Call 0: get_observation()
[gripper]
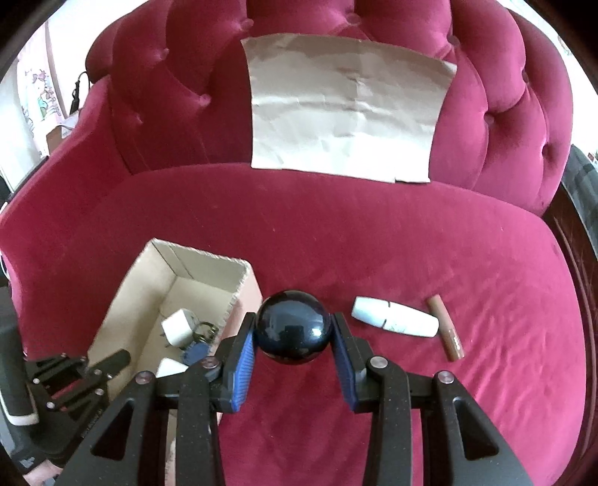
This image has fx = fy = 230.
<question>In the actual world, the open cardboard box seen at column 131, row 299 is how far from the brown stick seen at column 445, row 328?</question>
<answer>31.6 cm</answer>
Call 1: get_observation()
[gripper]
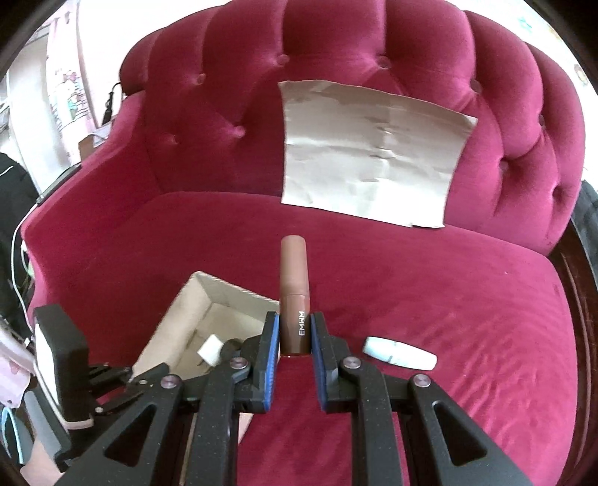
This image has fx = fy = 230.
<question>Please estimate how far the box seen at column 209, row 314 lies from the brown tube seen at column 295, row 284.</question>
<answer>20.5 cm</answer>
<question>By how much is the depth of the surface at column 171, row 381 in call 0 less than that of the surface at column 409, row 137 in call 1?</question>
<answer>22.9 cm</answer>
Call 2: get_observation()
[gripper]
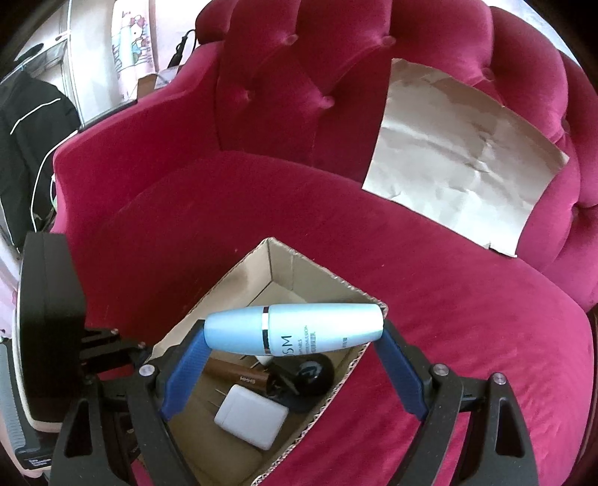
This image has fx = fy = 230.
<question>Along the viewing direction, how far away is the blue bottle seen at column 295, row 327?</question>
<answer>10.3 cm</answer>
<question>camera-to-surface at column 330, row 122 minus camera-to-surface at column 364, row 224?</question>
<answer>5.0 cm</answer>
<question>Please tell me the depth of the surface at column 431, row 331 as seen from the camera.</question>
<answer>21.3 cm</answer>
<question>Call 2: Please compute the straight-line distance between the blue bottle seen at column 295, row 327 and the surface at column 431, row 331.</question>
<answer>19.2 cm</answer>
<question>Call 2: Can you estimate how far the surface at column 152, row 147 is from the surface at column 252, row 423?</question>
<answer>51.5 cm</answer>
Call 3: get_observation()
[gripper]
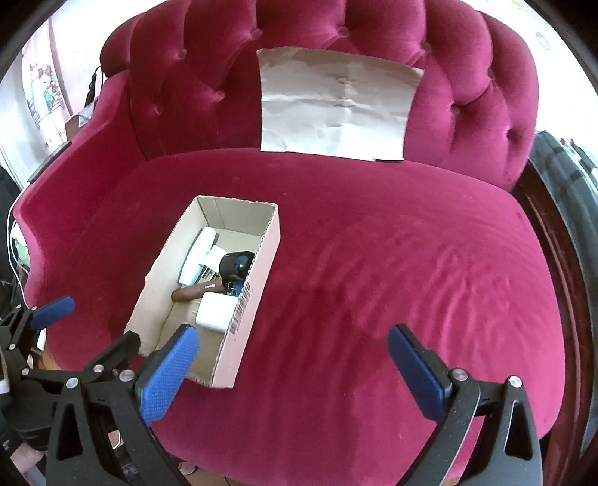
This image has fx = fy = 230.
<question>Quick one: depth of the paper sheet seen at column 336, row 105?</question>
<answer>38.5 cm</answer>
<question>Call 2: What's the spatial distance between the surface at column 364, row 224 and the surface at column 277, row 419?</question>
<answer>26.6 cm</answer>
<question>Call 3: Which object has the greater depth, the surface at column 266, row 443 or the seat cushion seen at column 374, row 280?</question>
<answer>the seat cushion seen at column 374, row 280</answer>
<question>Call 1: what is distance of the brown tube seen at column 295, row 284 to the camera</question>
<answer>12.9 cm</answer>
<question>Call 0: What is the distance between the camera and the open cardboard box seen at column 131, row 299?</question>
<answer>18.4 cm</answer>
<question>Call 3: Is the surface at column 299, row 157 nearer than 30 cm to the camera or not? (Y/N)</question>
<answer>N</answer>
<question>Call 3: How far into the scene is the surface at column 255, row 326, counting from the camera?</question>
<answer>26.6 cm</answer>
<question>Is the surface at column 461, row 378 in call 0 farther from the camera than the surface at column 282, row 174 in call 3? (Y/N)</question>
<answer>N</answer>
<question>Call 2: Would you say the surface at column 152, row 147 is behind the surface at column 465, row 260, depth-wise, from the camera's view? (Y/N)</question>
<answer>Y</answer>
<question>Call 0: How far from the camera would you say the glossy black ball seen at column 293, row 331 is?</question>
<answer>9.8 cm</answer>
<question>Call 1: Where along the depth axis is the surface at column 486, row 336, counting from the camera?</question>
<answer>22.8 cm</answer>
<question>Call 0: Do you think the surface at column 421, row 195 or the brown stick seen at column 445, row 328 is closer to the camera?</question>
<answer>the brown stick seen at column 445, row 328</answer>
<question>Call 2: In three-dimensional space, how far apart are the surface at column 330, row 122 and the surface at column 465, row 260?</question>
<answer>32.4 cm</answer>
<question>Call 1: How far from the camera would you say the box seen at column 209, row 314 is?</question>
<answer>28.8 cm</answer>
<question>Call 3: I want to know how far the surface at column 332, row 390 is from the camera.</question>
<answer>22.3 cm</answer>
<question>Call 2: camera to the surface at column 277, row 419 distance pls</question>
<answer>14.6 cm</answer>
